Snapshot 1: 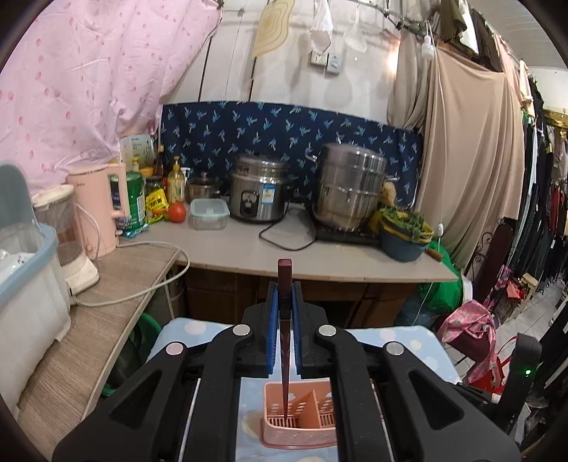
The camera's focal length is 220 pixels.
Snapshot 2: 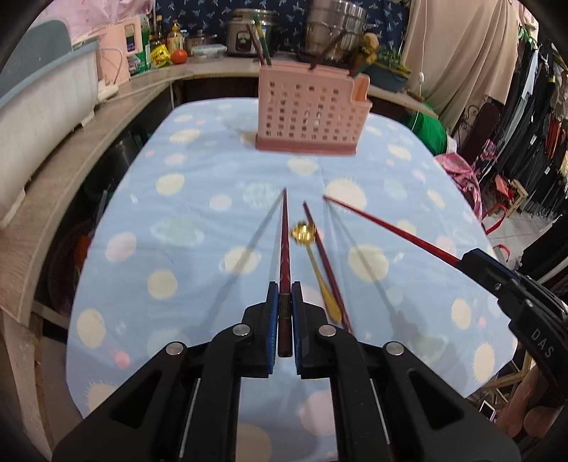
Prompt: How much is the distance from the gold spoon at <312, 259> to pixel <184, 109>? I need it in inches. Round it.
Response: About 19 in.

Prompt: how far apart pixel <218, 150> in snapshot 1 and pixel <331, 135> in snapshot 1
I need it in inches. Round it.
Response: About 23 in.

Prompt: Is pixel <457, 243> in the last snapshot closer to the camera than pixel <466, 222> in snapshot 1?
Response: Yes.

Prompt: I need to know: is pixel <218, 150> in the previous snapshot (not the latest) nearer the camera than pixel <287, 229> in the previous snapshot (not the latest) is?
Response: No.

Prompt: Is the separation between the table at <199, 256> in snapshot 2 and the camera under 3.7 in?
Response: No.

